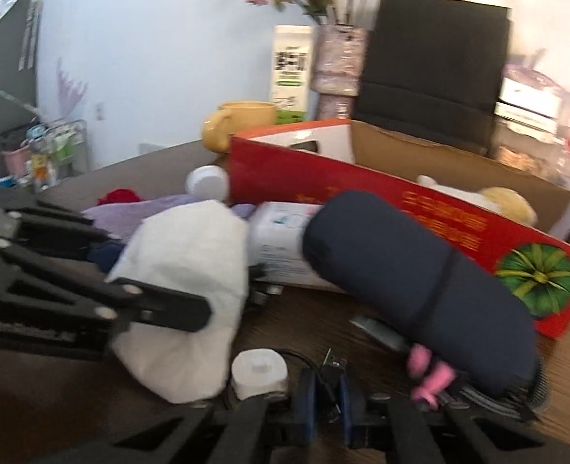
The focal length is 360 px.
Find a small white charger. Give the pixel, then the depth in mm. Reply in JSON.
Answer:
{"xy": [259, 373], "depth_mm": 153}

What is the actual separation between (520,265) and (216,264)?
7.55 inches

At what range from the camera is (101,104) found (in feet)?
4.91

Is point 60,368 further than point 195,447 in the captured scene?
Yes

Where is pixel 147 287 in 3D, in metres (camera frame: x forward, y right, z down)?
(0.148, -0.060, 0.022)

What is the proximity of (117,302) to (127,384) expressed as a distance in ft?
0.20

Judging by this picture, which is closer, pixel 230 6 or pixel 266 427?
pixel 266 427

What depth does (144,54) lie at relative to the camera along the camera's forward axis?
1.20 meters

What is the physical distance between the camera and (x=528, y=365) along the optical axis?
14.0 cm

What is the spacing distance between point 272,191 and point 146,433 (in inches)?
10.61

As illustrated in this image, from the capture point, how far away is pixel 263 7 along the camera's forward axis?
0.85 meters

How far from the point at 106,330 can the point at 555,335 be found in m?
0.27

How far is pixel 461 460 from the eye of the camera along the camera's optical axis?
0.06 metres

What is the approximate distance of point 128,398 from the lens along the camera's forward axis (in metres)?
0.15

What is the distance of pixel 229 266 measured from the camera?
0.19 m

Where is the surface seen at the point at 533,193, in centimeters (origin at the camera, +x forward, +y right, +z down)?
(36.1, 29.6, -6.0)

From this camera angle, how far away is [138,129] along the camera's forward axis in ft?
4.46

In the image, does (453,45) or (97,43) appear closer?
(453,45)

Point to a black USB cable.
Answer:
[332, 367]
